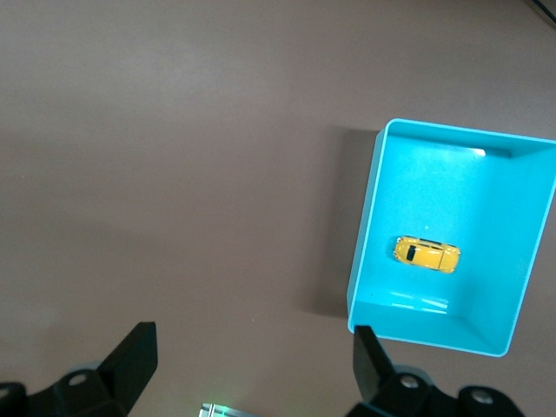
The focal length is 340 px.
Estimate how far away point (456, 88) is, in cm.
53.6
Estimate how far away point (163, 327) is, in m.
0.64
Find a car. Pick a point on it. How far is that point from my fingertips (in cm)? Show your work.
Where the fingertips would meet: pixel (257, 332), depth: about 16.4 cm
Car: pixel (413, 251), depth: about 54.6 cm
Forward = object depth - fingertip depth = 54.6 - 16.4 = 38.2 cm
Right of the fingertips: about 22.9 cm
Down from the fingertips: about 0.8 cm
Straight-line distance = sqrt(forward^2 + right^2 + down^2) = sqrt(38.2^2 + 22.9^2 + 0.8^2) = 44.5 cm
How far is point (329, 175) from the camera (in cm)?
57.4
